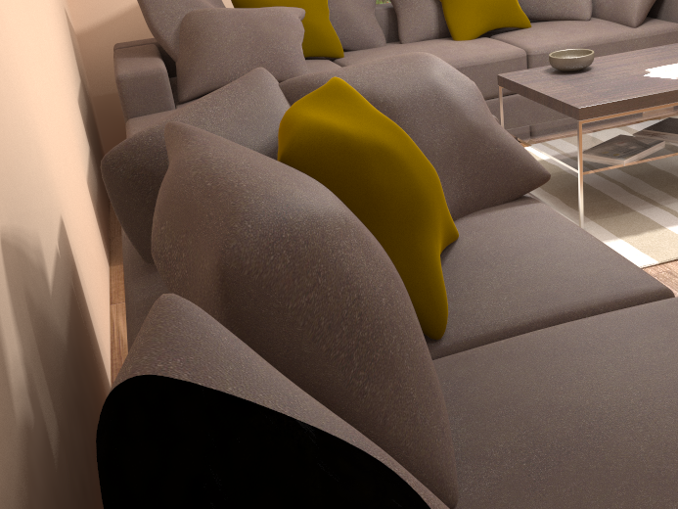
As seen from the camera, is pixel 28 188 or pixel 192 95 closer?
pixel 28 188

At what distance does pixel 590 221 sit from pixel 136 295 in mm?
2535

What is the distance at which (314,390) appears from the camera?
1.32 metres

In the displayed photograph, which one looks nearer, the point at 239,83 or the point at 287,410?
the point at 287,410

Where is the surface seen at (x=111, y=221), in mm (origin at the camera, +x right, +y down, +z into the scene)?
(-1219, -174, 4766)

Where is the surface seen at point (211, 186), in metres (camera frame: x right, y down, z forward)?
(-0.20, -0.10, 1.36)

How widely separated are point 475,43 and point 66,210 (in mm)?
2993

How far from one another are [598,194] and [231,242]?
332cm

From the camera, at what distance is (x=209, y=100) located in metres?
2.25

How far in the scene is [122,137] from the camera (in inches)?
237

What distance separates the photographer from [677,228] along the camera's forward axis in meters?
3.67

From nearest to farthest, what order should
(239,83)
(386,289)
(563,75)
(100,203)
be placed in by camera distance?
1. (386,289)
2. (239,83)
3. (563,75)
4. (100,203)

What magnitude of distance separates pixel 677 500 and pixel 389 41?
4769 millimetres

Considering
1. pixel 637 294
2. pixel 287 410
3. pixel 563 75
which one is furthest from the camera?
pixel 563 75

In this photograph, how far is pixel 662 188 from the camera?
4136mm

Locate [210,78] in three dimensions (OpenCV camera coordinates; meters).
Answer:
(-0.67, -0.92, 4.62)

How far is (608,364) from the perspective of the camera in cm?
171

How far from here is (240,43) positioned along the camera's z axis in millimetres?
4657

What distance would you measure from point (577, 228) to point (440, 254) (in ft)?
1.57

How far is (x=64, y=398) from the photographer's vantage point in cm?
209

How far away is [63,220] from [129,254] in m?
0.81

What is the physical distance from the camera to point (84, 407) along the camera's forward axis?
2.37m

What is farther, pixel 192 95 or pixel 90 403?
pixel 192 95
